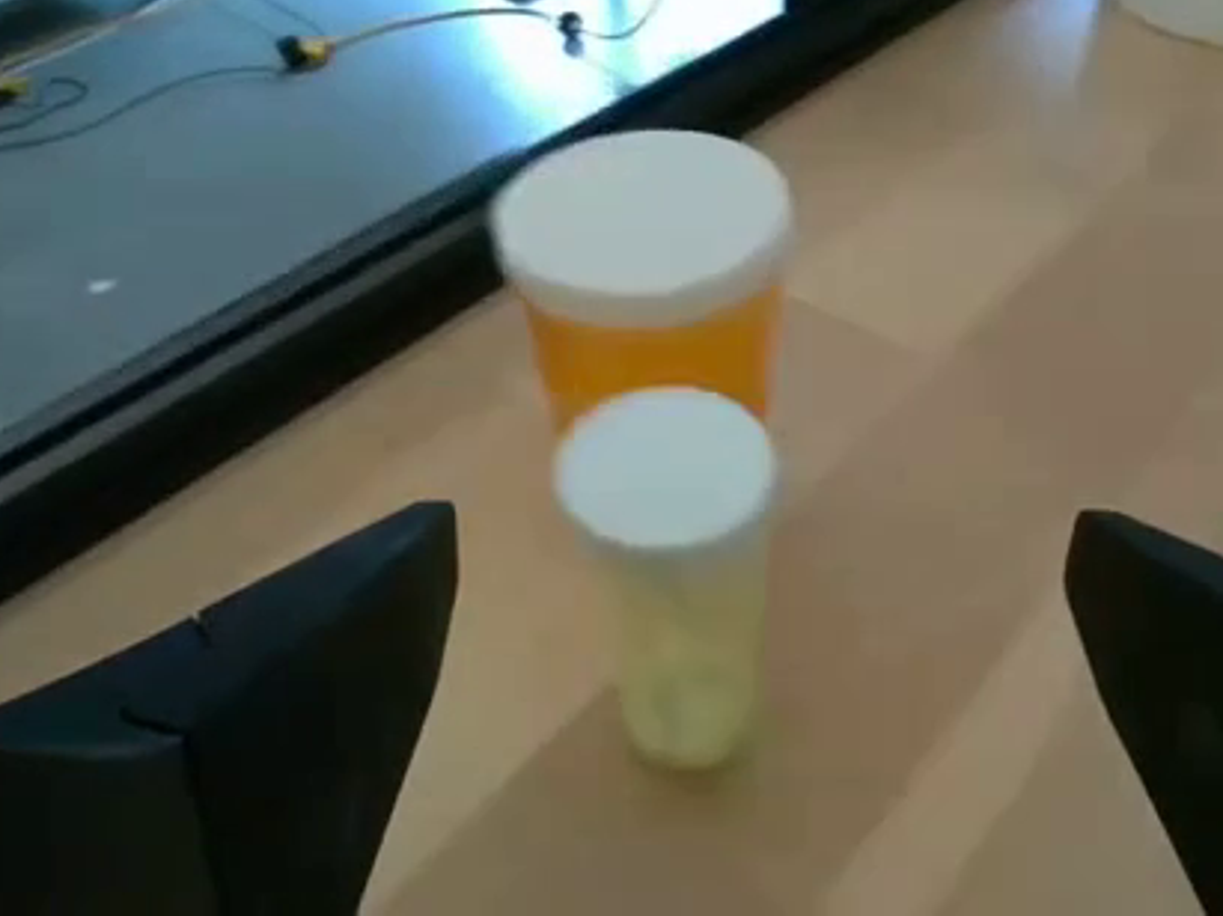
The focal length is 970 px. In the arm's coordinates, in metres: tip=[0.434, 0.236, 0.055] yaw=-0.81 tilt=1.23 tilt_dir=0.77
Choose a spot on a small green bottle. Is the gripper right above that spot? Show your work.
Small green bottle: at (671, 575)
Spot straight below the gripper: (766, 572)
Error right in the image ≈ -0.011 m
Error up in the image ≈ 0.000 m
Image right, in the arm's axes = (cos(yaw), sin(yaw)) = (cos(-0.81), sin(-0.81)) = (0.689, -0.724)
Image up, in the arm's axes = (-sin(yaw), cos(yaw)) = (0.724, 0.689)
Move = error right × image right + error up × image up = -0.011 × (0.689, -0.724) + 0.000 × (0.724, 0.689) = (-0.008, 0.008) m
Target = tip + move = (0.434, 0.236) + (-0.008, 0.008) = (0.426, 0.244) m
Length of the move = √((-0.008)² + 0.008²) = 0.011 m
Lined up (within 0.02 m)? 0.011 < 0.02, so yes
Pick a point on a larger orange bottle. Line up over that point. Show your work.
Larger orange bottle: at (647, 278)
Spot straight below the gripper: (766, 572)
Error right in the image ≈ -0.015 m
Error up in the image ≈ 0.044 m
Image right, in the arm's axes = (cos(yaw), sin(yaw)) = (cos(-0.81), sin(-0.81)) = (0.689, -0.724)
Image up, in the arm's axes = (-sin(yaw), cos(yaw)) = (0.724, 0.689)
Move = error right × image right + error up × image up = -0.015 × (0.689, -0.724) + 0.044 × (0.724, 0.689) = (0.022, 0.041) m
Target = tip + move = (0.434, 0.236) + (0.022, 0.041) = (0.456, 0.277) m
Length of the move = √(0.022² + 0.041²) = 0.047 m
Already lined up (within 0.02 m)? 0.047 ≥ 0.02, so no
